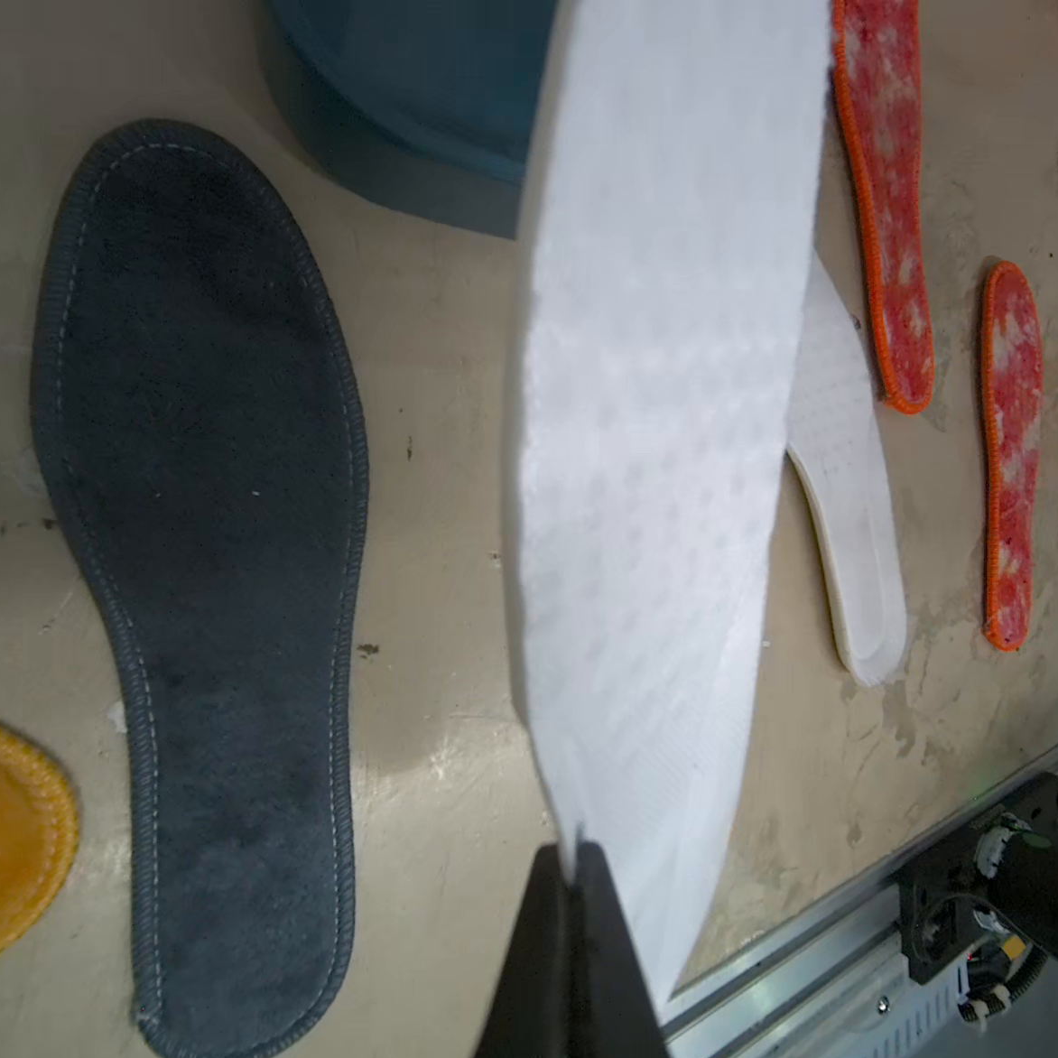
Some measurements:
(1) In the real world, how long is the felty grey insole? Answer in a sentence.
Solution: End to end, the felty grey insole spans about 26.2 centimeters.
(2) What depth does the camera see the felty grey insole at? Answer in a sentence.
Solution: The depth of the felty grey insole is 17.5 centimeters.
